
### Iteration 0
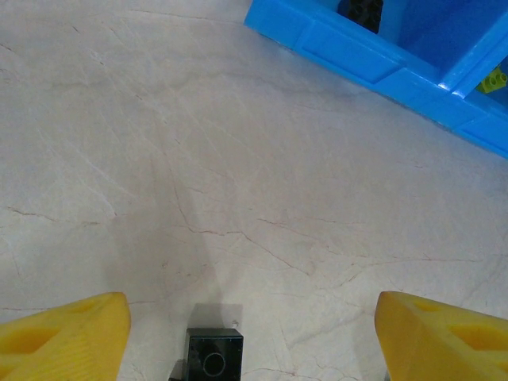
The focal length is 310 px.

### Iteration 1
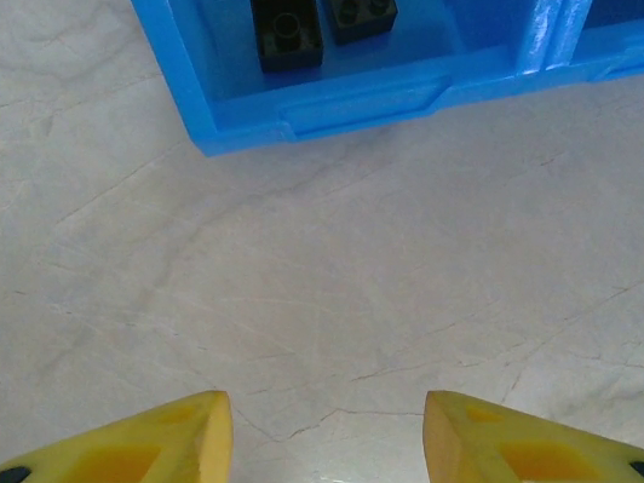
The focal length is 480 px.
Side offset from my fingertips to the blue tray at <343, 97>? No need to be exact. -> About 8 mm right.
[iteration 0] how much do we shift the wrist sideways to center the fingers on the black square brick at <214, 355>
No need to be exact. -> It's 21 mm left.

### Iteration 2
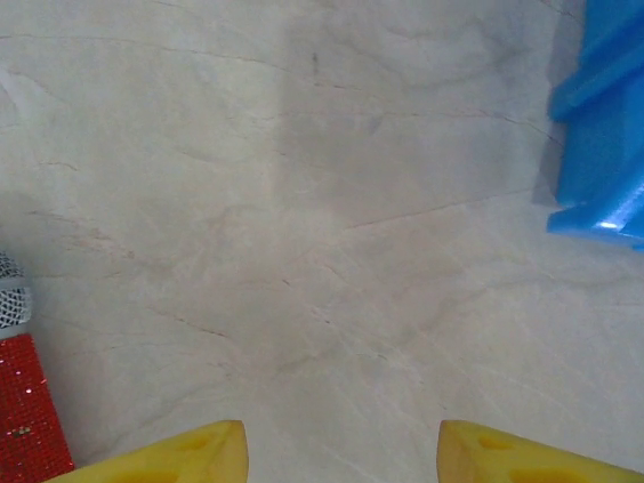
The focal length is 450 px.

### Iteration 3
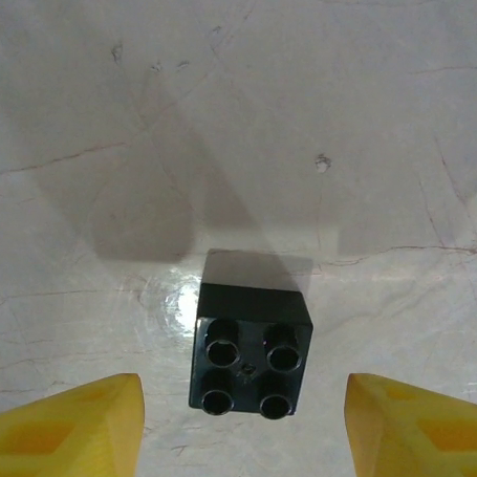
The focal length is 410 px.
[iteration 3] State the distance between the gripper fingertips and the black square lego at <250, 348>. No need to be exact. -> The fingertips are 22 mm from the black square lego at <250, 348>.
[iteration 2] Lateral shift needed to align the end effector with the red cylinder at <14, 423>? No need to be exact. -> Estimate: 135 mm left.
